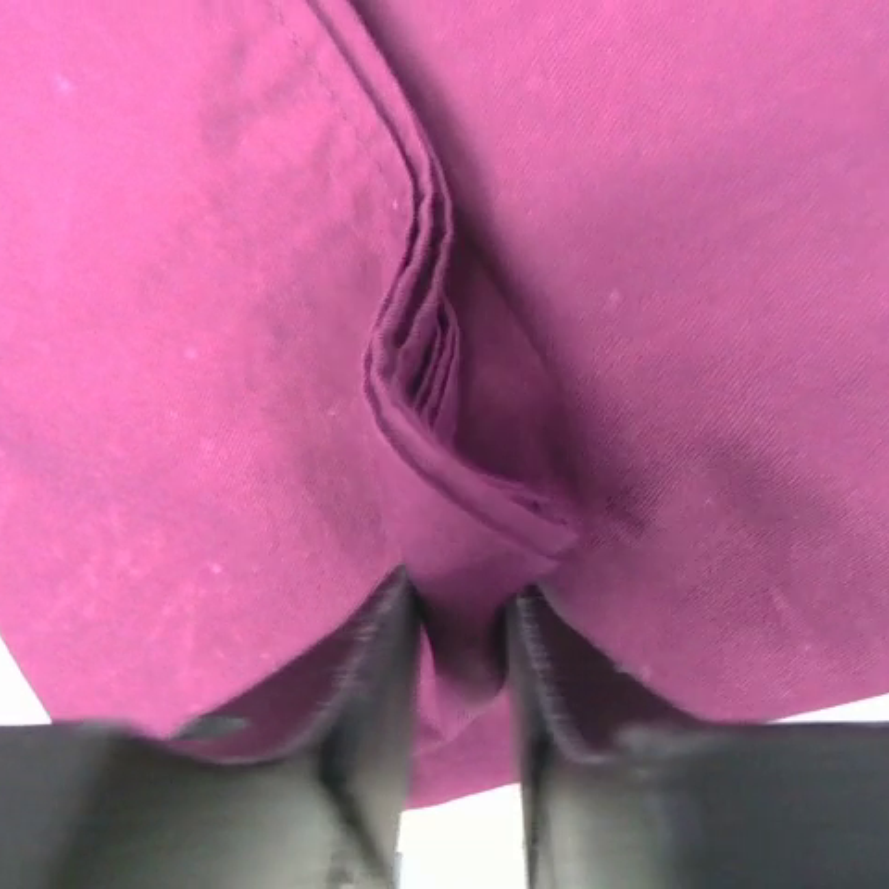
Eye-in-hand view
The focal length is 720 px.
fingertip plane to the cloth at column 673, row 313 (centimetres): 2.5
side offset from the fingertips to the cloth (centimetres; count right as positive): +3.9
